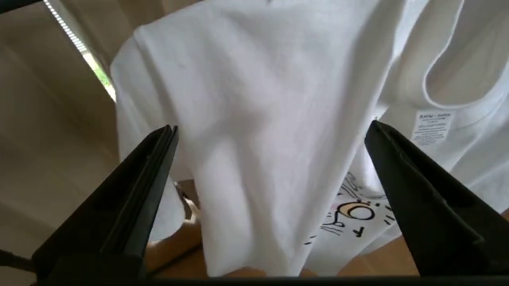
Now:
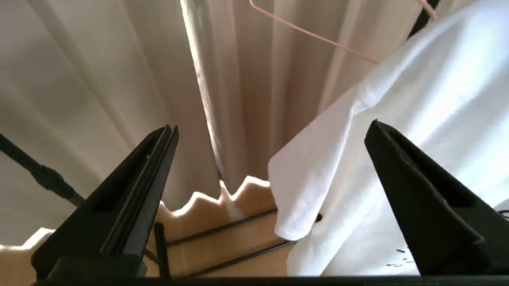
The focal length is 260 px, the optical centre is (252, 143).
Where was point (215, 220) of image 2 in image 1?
[191, 240]
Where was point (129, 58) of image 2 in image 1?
[50, 111]
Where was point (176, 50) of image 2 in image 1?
[98, 93]
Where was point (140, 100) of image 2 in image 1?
[76, 146]
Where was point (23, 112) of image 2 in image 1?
out of view
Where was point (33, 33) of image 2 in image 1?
out of view
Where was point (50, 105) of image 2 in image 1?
out of view
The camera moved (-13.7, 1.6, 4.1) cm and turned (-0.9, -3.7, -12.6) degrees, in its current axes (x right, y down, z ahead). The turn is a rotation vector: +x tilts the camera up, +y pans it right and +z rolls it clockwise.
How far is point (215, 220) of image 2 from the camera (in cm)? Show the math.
Match in image 1: (191, 240)
Lens distortion: small
Corrected for the turn = (191, 240) rotated by (0.9, 3.7, 12.6) degrees = (190, 220)
Parallax in x = 190 − 215 = -25 px
Pixels from centre = 190 − 252 = -62 px
Depth = (focal length × move right − pixels from centre × move ahead) / parallax = (260 × (-13.7) − (-62) × 4.1) / (-25) = (-3562 − (-254.2)) / (-25) = -3307.8 / (-25) = 132.3 cm
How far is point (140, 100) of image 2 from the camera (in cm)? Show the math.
Match in image 1: (76, 146)
Lens distortion: small
Corrected for the turn = (76, 146) rotated by (0.9, 3.7, 12.6) degrees = (103, 107)
Parallax in x = 103 − 140 = -37 px
Pixels from centre = 103 − 252 = -149 px
Depth = (focal length × move right − pixels from centre × move ahead) / parallax = (260 × (-13.7) − (-149) × 4.1) / (-37) = (-3562 − (-610.9)) / (-37) = -2951.1 / (-37) = 79.8 cm
